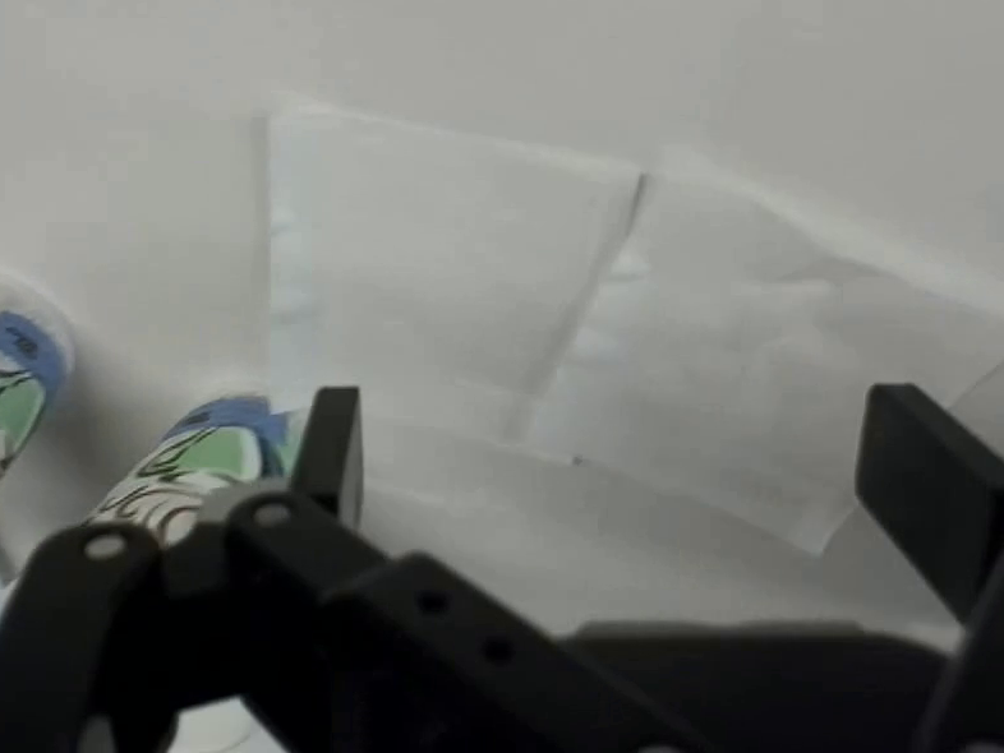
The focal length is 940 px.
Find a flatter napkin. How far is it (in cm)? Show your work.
Location: (448, 231)
Edge pixels: (271, 253), (579, 308)
Apparent span = √((579 - 271)² + (308 - 253)²) = 313 px
True span ≈ 11.2 cm
Distance from the camera = focal length · true span / apparent span = 940 · 11.2 / 313 = 33.6 cm
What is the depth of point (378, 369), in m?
0.359
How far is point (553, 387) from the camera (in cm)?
34.6
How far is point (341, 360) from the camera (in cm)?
36.1
